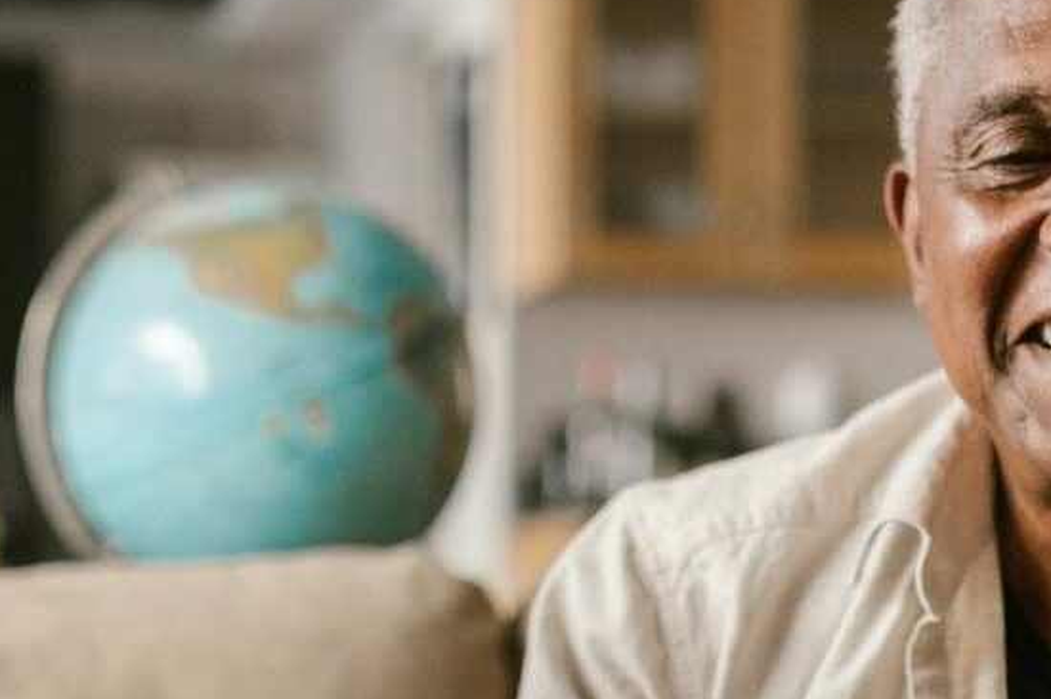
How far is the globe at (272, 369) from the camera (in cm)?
211.5
